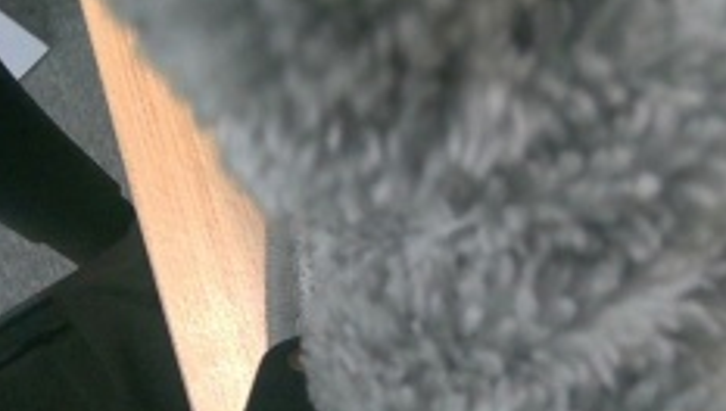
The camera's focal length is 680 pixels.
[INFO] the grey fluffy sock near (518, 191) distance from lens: 2 inches
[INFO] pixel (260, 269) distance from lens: 7 inches
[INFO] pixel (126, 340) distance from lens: 11 inches
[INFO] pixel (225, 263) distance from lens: 7 inches
